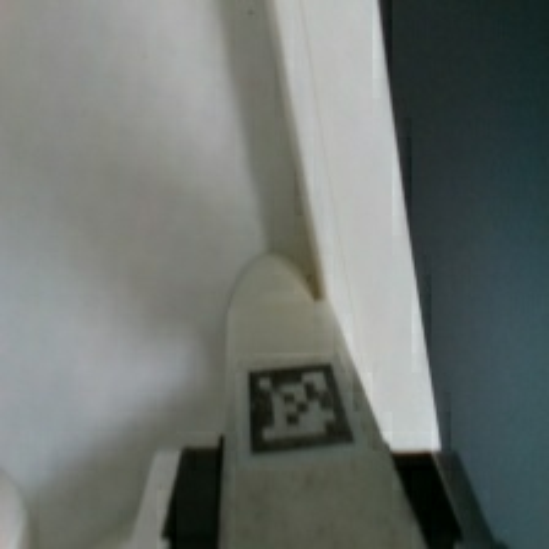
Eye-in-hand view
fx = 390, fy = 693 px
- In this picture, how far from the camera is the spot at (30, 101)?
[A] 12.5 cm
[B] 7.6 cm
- [A] 12.5 cm
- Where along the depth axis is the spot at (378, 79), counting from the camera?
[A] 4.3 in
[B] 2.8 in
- [A] 4.3 in
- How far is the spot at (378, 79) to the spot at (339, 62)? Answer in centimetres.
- 1.2 cm.
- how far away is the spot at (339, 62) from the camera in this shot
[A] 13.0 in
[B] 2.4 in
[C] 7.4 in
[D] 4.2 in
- [D] 4.2 in
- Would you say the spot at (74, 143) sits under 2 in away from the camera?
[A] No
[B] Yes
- [A] No
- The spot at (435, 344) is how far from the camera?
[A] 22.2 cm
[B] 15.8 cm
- [B] 15.8 cm
